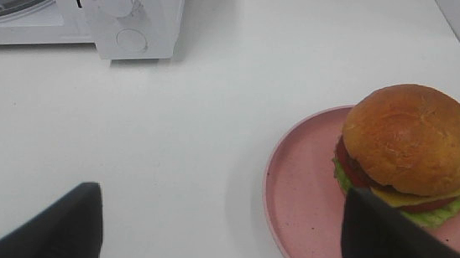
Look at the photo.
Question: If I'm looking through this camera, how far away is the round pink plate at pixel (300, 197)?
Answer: 0.386 m

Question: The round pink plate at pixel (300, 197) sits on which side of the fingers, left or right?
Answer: right

